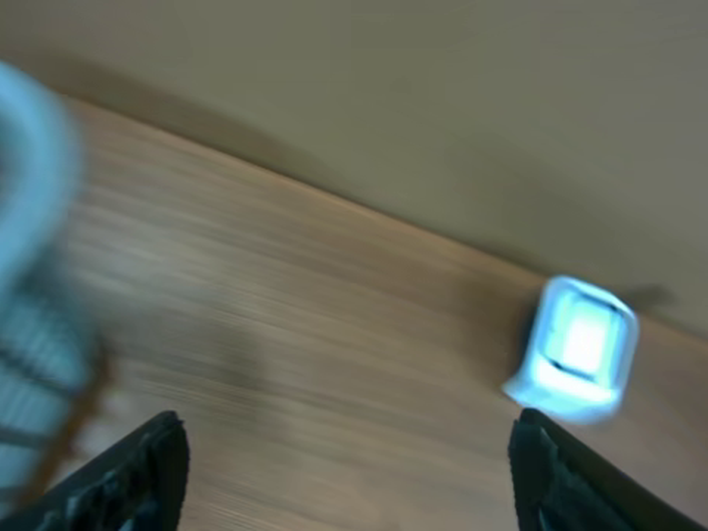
[request] The surface at [217, 427] from the surface at [465, 36], distance? Answer in mm.
[reply] approx. 392 millimeters
[request] Is the surface at [161, 205] nearer than 1000 millimeters to the camera or not?
[reply] yes
[request] Quick one: depth of the surface at [162, 235]? Answer in mm.
[reply] approx. 509 millimeters
[request] between the surface at [161, 291] and the surface at [465, 36] which is further from camera
[reply] the surface at [161, 291]
[request] Q: distance between the surface at [637, 78] and the surface at [162, 235]? Answer in mm.
[reply] approx. 454 millimeters
[request] Can you tell how far the surface at [217, 427] is from the camera? Answer in mm.
[reply] approx. 438 millimeters
[request] Distance of the surface at [161, 291] relative to the surface at [418, 47]? Answer in mm.
[reply] approx. 332 millimeters
